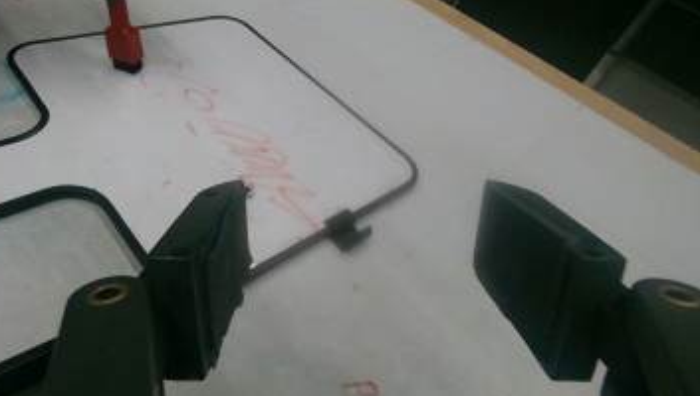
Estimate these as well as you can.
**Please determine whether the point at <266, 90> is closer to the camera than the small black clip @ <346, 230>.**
no

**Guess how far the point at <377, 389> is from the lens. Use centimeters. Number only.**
16.5

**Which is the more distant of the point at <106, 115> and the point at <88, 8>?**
point at <88, 8>

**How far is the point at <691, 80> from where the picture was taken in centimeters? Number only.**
133.9

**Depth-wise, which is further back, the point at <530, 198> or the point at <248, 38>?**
point at <248, 38>

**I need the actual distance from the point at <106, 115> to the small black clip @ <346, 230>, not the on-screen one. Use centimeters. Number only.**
14.0

